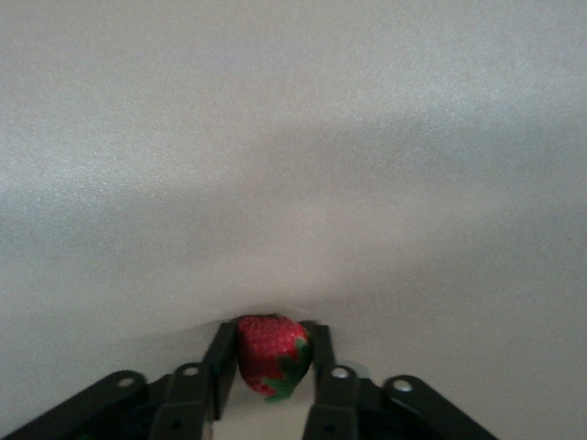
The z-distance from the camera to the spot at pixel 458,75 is 14.3 cm.
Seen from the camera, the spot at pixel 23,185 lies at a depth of 14.2 cm.
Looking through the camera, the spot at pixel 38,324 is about 15.2 cm away.
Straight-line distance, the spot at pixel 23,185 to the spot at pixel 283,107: 11.0 cm.
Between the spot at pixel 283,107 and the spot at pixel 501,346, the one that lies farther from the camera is the spot at pixel 501,346.
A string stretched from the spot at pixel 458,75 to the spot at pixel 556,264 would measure 9.5 cm.
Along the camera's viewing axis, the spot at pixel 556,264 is 15.9 cm out.
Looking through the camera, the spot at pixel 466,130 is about 14.7 cm away.
